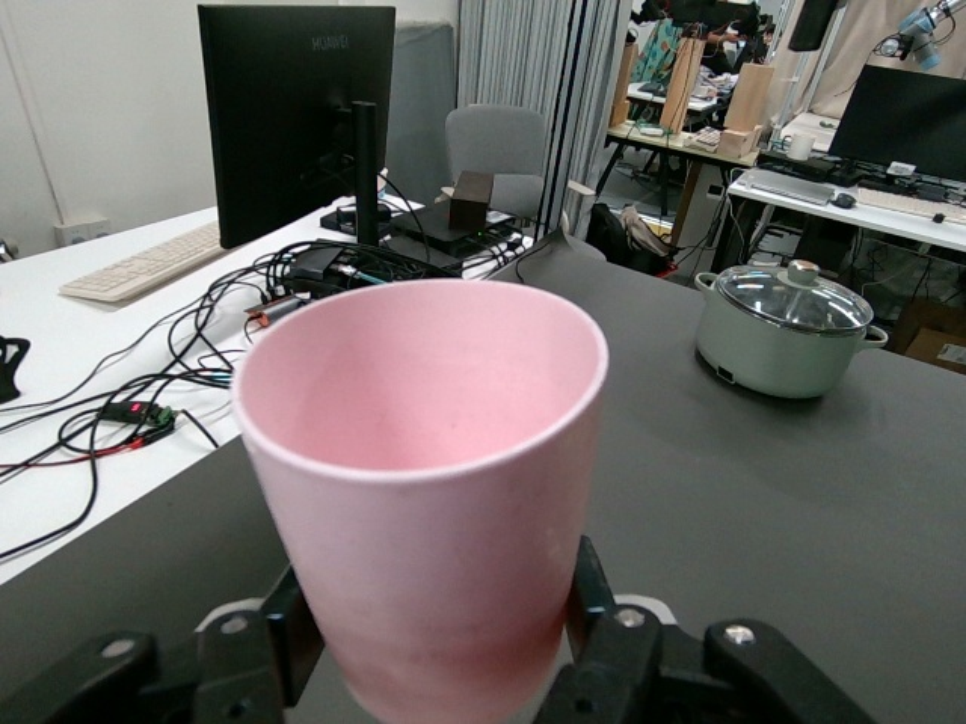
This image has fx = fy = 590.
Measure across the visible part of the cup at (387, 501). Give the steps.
Physical size ≈ 5.5 cm
Opposite edges: (267, 501), (586, 501)
Size in pixels = 586 - 267 = 319 px
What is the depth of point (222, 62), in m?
0.74
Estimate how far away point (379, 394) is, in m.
0.14
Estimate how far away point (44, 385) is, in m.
0.79
